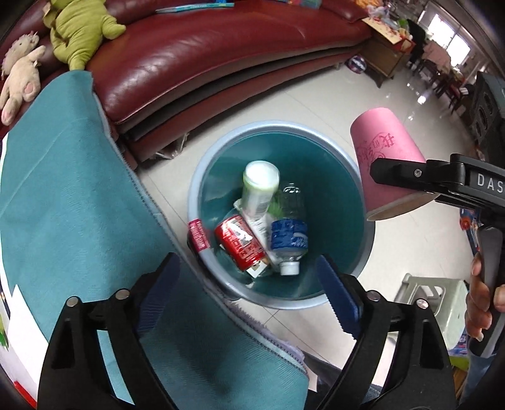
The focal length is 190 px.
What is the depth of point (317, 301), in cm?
17.5
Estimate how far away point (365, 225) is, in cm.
22.0
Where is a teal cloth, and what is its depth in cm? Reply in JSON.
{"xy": [81, 228], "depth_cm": 11.0}
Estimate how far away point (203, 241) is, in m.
0.182
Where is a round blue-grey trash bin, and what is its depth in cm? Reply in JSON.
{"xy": [307, 158], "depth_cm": 28.0}
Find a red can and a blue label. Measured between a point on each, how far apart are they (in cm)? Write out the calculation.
Red can: pixel (237, 239), depth: about 35.9 cm
Blue label: pixel (288, 232), depth: about 29.9 cm
Gap in the image plane: about 8.5 cm
Depth gap = 35.9 - 29.9 = 6.0 cm
Straight-line distance = sqrt(gap in the image plane^2 + depth gap^2) = sqrt(8.5^2 + 6.0^2) = 10.4 cm
